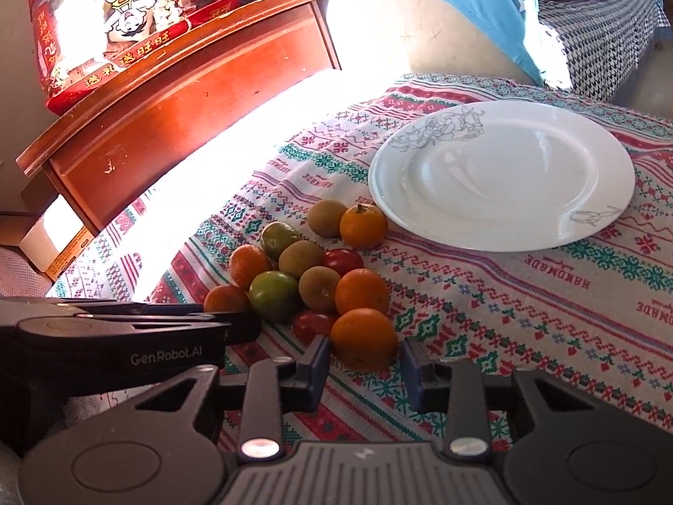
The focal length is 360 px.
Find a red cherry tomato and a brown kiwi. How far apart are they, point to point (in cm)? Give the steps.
Red cherry tomato: at (309, 324), depth ≈ 18.3 cm
Brown kiwi: at (319, 281), depth ≈ 19.5 cm
Difference across the image ≈ 2.2 cm
Depth difference = 19.5 − 18.3 = 1.2 cm
Straight-line distance = √(difference across the image² + depth difference²) = √(2.2² + 1.2²) = 2.5 cm
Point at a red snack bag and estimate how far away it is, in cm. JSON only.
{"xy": [105, 23], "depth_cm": 36.2}
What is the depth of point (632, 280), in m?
0.15
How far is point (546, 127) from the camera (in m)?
0.26
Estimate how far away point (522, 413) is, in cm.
7.0
